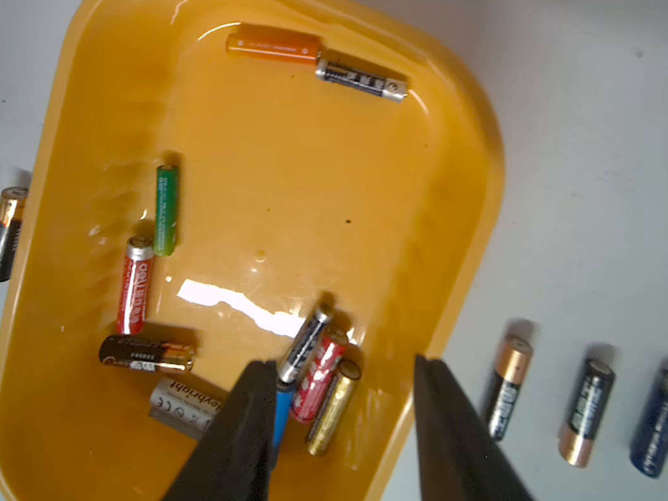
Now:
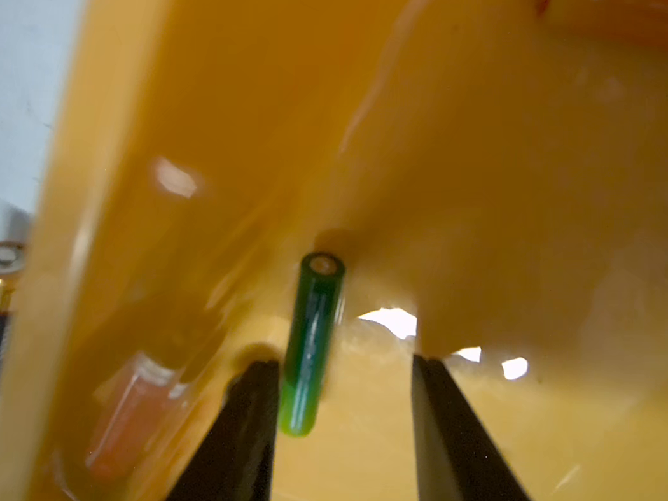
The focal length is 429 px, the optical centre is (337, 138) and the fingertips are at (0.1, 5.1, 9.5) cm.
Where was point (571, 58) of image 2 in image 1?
[249, 67]
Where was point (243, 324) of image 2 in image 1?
[132, 207]
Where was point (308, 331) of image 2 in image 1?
[162, 192]
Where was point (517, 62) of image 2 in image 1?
[233, 71]
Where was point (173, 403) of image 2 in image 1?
[104, 254]
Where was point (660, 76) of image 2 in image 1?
[285, 70]
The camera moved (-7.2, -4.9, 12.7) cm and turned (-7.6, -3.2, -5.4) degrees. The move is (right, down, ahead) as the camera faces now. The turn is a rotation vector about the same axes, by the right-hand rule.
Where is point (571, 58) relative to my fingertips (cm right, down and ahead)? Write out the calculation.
In image 1: (249, 67)
Lens distortion: small
With the camera's turn undone = (249, 67) rotated by (7.6, 3.2, 5.4) degrees = (281, 1)
Disparity in x = 281 − 571 = -290 px
Pixels from centre = 281 − 337 = -56 px
Depth = (focal length × move right − pixels from centre × move ahead) / disparity = (429 × (-7.2) − (-56) × 12.7) / (-290) = (-3088.8 − (-711.2)) / (-290) = -2377.6 / (-290) = 8.2 cm
Right of the camera = (x − centre x) × depth / focal length = (571 − 337) × 8.2 / 429 = 4.5 cm
Down from the camera = (y − centre y) × depth / focal length = (58 − 138) × 8.2 / 429 = -1.5 cm
Offset = (right, down, depth) − fingertips = (4.5, -1.5, 8.2) − (0.1, 5.1, 9.5) = (4.4, -6.6, -1.3) cm
Would closing now pinch that exact spot? no
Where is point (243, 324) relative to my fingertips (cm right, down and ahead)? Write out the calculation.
In image 1: (132, 207)
Lens distortion: small
With the camera's turn undone = (132, 207) rotated by (7.6, 3.2, 5.4) degrees = (160, 131)
Disparity in y = 131 − 324 = -193 px
Pixels from centre = 131 − 138 = -7 px
Depth = (focal length × move down − pixels from centre × move ahead) / disparity = (429 × (-4.9) − (-7) × 12.7) / (-193) = (-2102.1 − (-88.9)) / (-193) = -2013.2 / (-193) = 10.4 cm
Right of the camera ≈ -2.3 cm
Down from the camera ≈ 4.2 cm
Offset = (right, down, depth) − fingertips = (-2.3, 4.2, 10.4) − (0.1, 5.1, 9.5) = (-2.4, -0.9, 0.9) cm
Would closing now pinch that exact spot? maybe
